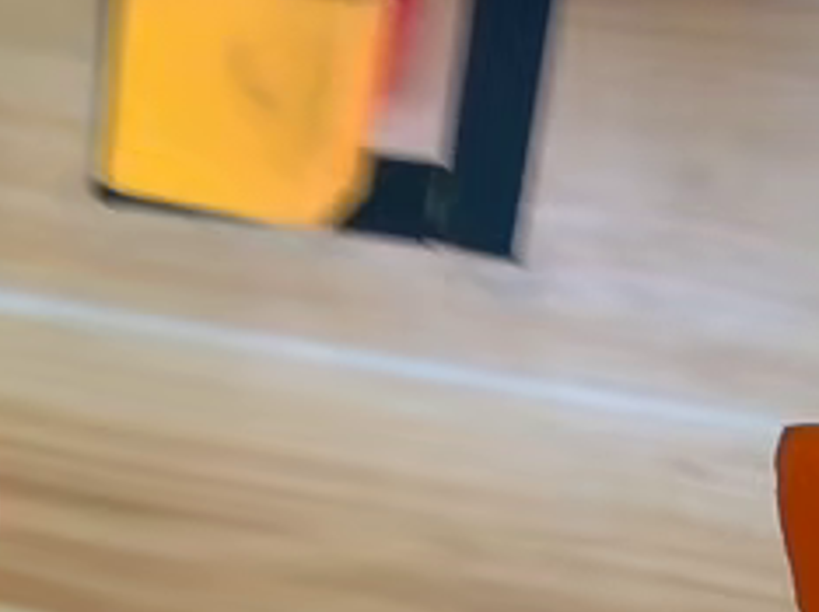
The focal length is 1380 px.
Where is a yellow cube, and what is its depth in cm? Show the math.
Pixel: (243, 64)
Endpoints: (107, 71), (374, 110)
Size in the image = √((374 - 107)² + (110 - 71)²) = 270 px
Real size ≈ 4.6 cm
Depth = focal length · real size / size in the image = 1380 · 4.6 / 270 = 23.5 cm
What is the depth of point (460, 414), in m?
0.330
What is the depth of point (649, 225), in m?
0.303
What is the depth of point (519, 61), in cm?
29.7
